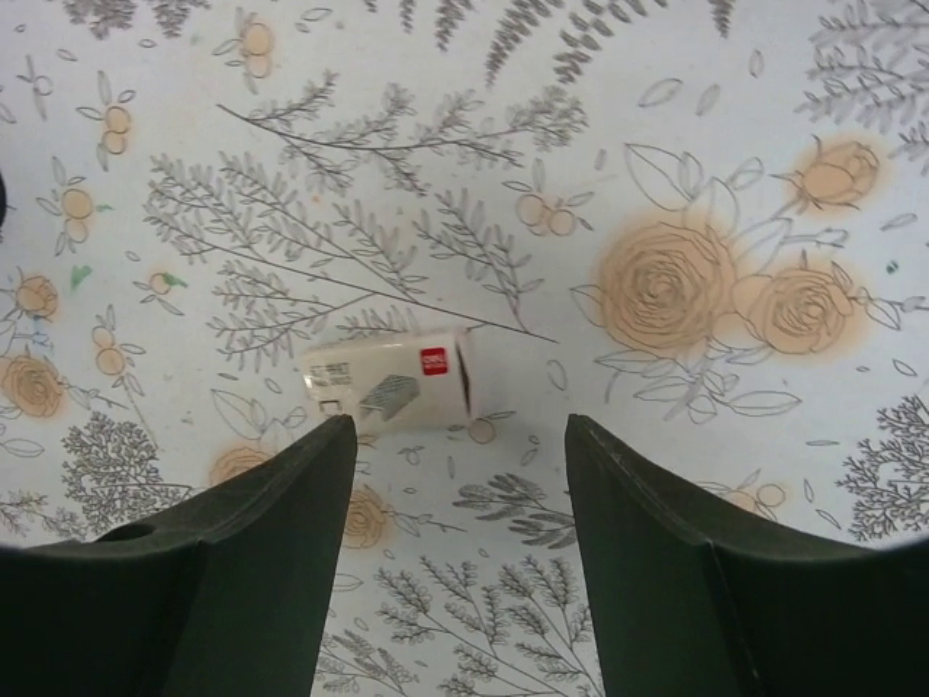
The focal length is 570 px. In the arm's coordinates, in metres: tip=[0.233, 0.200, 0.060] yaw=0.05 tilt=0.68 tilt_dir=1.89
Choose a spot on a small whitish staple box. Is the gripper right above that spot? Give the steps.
Small whitish staple box: at (395, 381)
Where the gripper would land: (491, 380)
Error right in the picture ≈ -0.028 m
Error up in the picture ≈ 0.003 m
Picture right, in the arm's axes = (cos(yaw), sin(yaw)) = (cos(0.05), sin(0.05)) = (0.999, 0.050)
Picture up, in the arm's axes = (-sin(yaw), cos(yaw)) = (-0.050, 0.999)
Move = error right * picture right + error up * picture up = -0.028 * (0.999, 0.050) + 0.003 * (-0.050, 0.999) = (-0.028, 0.002) m
Goal = tip + move = (0.233, 0.200) + (-0.028, 0.002) = (0.205, 0.202) m
Distance to move = sqrt((-0.028)^2 + 0.002^2) = 0.028 m
Lined up (within 0.02 m)? 0.028 >= 0.02, so no
